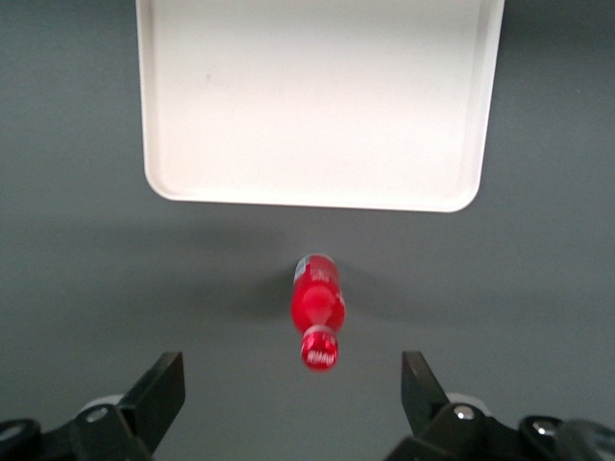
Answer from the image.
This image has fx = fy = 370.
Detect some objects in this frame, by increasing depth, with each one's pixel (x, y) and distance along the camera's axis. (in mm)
red bottle: [317, 303], 329 mm
white tray: [368, 104], 411 mm

